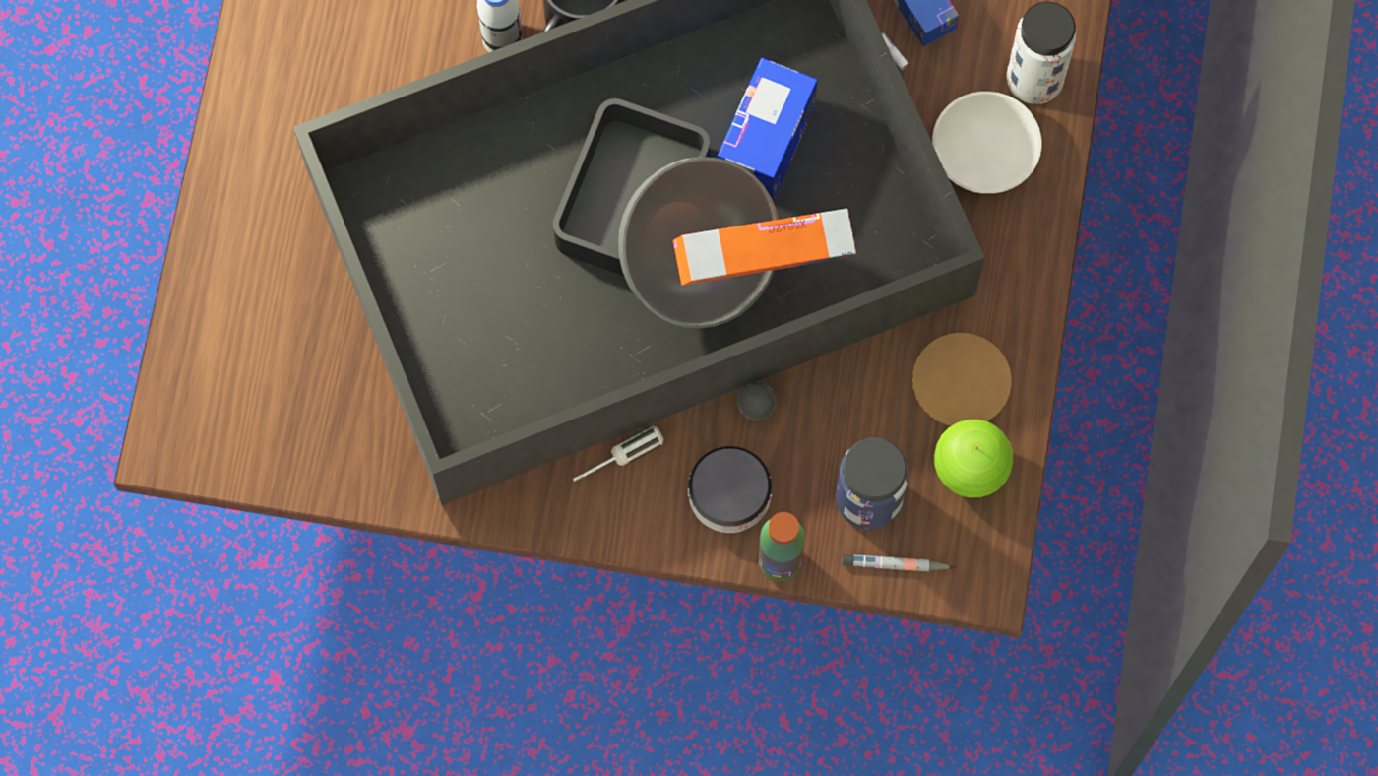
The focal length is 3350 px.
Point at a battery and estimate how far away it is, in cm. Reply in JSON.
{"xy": [896, 54], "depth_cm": 358.2}
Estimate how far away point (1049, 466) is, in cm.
414.9
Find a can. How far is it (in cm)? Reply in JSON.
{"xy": [729, 489], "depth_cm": 341.5}
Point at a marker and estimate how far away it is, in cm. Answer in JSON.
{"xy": [892, 563], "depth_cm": 341.7}
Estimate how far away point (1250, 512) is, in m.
3.049
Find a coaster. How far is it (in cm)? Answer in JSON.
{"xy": [962, 379], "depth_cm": 348.2}
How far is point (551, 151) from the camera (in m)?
3.558
